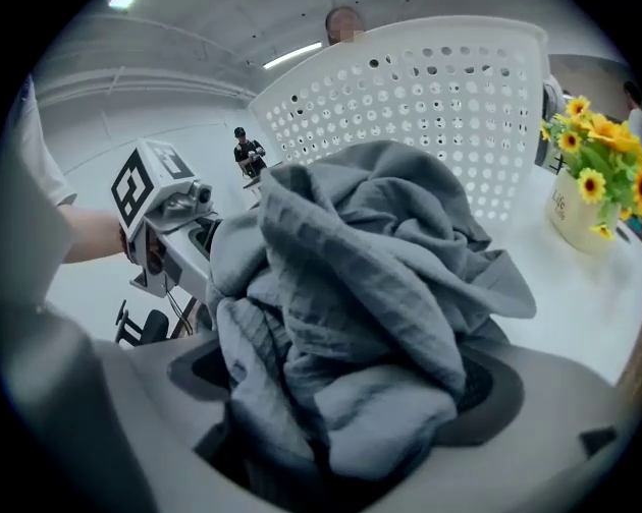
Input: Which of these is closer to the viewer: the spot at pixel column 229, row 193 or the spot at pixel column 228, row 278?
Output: the spot at pixel column 228, row 278
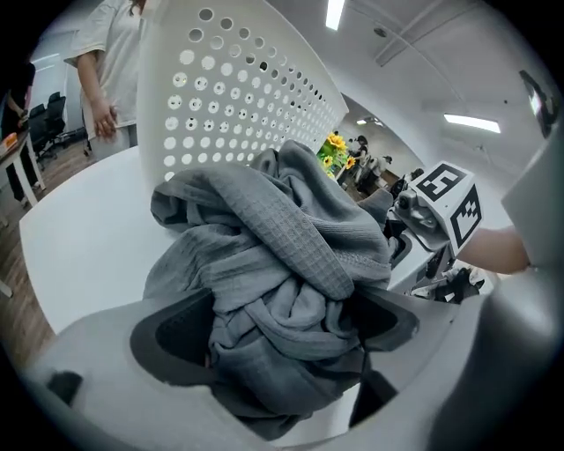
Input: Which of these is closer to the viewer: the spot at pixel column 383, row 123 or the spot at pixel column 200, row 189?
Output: the spot at pixel column 200, row 189
